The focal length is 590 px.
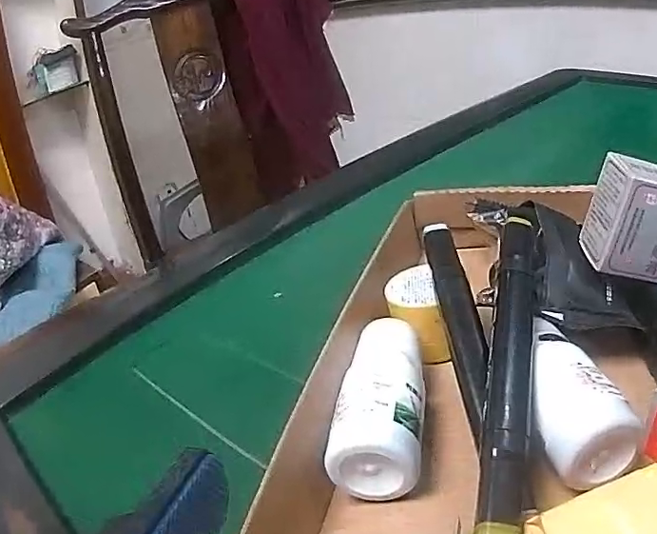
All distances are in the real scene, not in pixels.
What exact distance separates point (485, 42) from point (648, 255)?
1.430 m

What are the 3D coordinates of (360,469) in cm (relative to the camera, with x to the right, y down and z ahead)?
(0.8, 6.1, 17.0)

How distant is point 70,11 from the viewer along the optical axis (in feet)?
4.960

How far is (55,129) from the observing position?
5.497 feet

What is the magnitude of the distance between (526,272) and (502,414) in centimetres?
6.4

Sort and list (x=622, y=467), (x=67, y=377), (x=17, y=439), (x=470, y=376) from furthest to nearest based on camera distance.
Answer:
(x=67, y=377), (x=17, y=439), (x=470, y=376), (x=622, y=467)

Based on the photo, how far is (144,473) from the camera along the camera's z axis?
0.723 feet

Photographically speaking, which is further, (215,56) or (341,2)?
(341,2)

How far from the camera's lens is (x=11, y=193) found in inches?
61.25

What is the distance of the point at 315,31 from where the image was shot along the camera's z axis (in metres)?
1.082

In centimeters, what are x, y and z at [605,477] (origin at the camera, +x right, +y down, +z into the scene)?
(8.2, 6.4, 15.3)

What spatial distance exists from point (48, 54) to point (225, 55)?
0.824m

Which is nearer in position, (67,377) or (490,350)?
(490,350)

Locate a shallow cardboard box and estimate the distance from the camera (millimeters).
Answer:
(300, 408), 176 millimeters

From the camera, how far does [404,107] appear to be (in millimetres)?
1718

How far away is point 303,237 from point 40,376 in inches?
7.59

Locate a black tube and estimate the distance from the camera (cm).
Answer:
[509,369], 17.0 cm

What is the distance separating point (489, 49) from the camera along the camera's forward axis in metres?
1.446

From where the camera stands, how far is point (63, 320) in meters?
0.349
